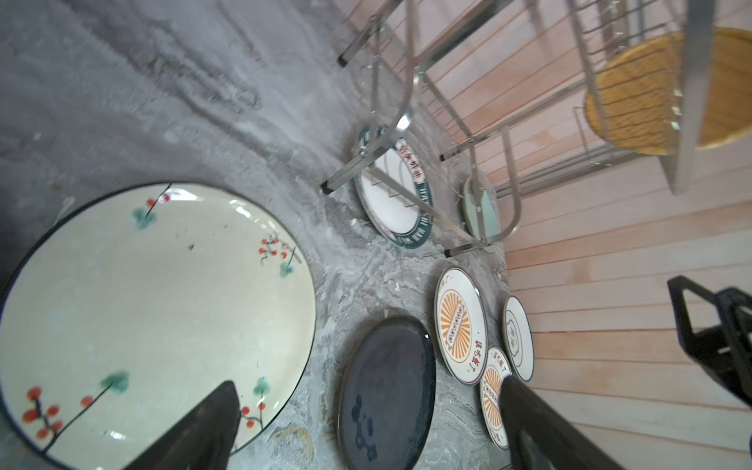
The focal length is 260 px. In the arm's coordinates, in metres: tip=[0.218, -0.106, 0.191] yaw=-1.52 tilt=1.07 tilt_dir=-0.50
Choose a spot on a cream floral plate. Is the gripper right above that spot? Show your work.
Cream floral plate: at (158, 300)
Where the gripper would land: (211, 374)
Gap right in the image ~ -0.047 m
Gap up in the image ~ 0.050 m
Image right, in the arm's axes = (cos(yaw), sin(yaw)) = (cos(-1.52), sin(-1.52)) = (0.051, -0.999)
Image up, in the arm's axes = (-sin(yaw), cos(yaw)) = (0.999, 0.051)
Move = gap right * image right + gap up * image up = -0.047 * (0.051, -0.999) + 0.050 * (0.999, 0.051) = (0.048, 0.050) m
Goal = tip + move = (0.218, -0.106) + (0.048, 0.050) = (0.266, -0.056) m
Distance to move = sqrt(0.048**2 + 0.050**2) = 0.069 m
Lined up (within 0.02 m)? 0.069 >= 0.02, so no
